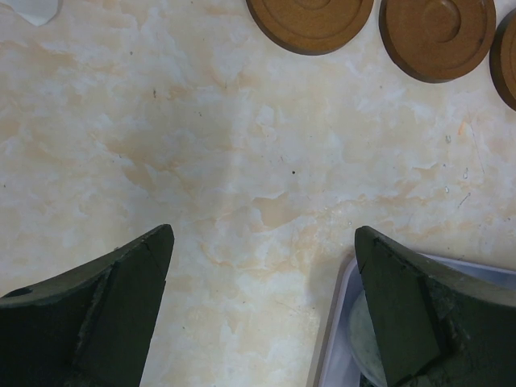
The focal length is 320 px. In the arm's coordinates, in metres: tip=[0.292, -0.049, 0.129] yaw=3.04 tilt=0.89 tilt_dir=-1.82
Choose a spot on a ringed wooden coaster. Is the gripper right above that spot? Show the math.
Ringed wooden coaster: pixel (502, 56)
Spot straight below the gripper: (241, 218)
Gap right in the image: about 0.241 m
Gap up in the image: about 0.145 m
Image right, in the arm's axes = (cos(yaw), sin(yaw)) = (cos(3.04), sin(3.04)) = (-0.995, 0.101)
Image up, in the arm's axes = (-sin(yaw), cos(yaw)) = (-0.101, -0.995)
Move = gap right * image right + gap up * image up = 0.241 * (-0.995, 0.101) + 0.145 * (-0.101, -0.995) = (-0.254, -0.120) m
Target = tip + move = (0.292, -0.049) + (-0.254, -0.120) = (0.038, -0.169) m
Length of the move = sqrt((-0.254)^2 + (-0.120)^2) = 0.281 m
Lined up (within 0.02 m)? 0.281 >= 0.02, so no
